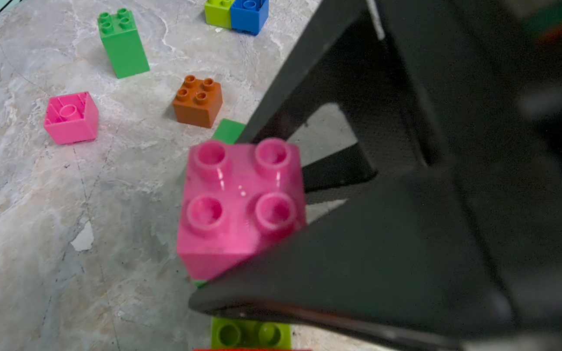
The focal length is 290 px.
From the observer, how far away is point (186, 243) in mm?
65

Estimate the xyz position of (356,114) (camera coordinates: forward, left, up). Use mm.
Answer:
(82, -19, 14)

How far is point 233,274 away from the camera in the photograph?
0.069m

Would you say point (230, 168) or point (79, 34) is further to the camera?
point (79, 34)

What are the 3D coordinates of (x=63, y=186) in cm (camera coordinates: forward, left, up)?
(21.0, 16.9, -0.8)

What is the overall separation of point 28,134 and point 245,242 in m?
0.279

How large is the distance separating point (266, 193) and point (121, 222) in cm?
17.0

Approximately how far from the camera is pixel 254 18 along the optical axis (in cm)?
32.1

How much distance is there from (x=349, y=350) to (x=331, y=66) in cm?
14.6

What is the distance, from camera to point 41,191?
206 mm

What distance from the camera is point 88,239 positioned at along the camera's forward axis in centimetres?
18.6

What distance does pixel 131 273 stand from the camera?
0.573ft

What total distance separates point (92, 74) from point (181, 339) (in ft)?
0.865

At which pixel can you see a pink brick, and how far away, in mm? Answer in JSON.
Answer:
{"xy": [240, 207], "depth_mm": 71}

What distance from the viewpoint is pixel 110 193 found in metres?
0.208

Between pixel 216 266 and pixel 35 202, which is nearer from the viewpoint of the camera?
pixel 216 266

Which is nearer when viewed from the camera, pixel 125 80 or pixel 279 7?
pixel 125 80

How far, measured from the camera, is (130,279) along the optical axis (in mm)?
172

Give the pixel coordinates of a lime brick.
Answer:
(251, 334)
